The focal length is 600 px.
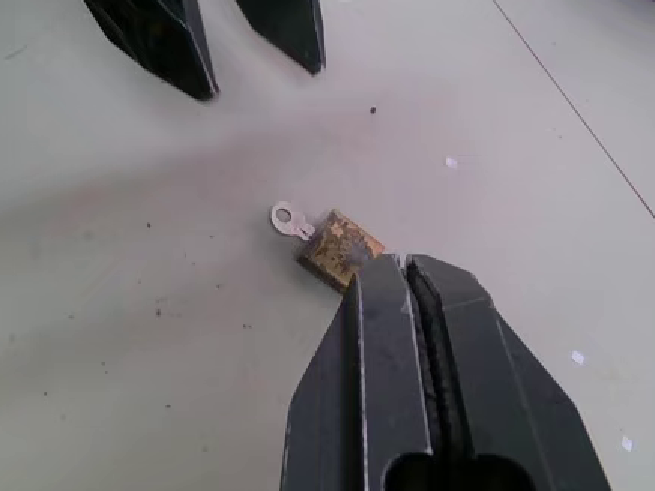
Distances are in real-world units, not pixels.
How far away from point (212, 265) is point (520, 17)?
22.5cm

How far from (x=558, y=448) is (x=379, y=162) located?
0.535ft

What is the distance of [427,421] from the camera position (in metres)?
0.062

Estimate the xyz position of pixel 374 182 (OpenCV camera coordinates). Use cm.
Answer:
(1.7, -2.2, 21.1)

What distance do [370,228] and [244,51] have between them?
0.080m

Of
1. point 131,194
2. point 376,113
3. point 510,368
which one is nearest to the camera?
point 510,368

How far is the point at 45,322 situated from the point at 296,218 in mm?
83

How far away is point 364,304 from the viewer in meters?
0.074

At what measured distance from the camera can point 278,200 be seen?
7.72 inches

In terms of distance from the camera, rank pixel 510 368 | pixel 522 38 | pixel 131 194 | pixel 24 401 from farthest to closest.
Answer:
pixel 522 38
pixel 131 194
pixel 24 401
pixel 510 368

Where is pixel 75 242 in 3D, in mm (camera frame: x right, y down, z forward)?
(-70, -1, 162)

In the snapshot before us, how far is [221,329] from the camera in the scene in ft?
0.550

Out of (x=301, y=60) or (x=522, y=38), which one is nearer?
(x=301, y=60)

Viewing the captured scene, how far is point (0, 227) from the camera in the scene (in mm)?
155

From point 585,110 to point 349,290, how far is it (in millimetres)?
257

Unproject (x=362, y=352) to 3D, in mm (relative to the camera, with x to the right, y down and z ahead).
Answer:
(4, 12, 68)

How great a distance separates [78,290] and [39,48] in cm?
8.2

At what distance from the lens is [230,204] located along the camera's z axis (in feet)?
0.618

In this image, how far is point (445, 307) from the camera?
7.4 cm

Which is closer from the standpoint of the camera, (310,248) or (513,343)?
(513,343)

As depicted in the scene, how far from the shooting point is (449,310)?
0.073 metres

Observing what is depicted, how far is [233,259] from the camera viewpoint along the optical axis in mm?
181

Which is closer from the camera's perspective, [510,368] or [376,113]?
[510,368]
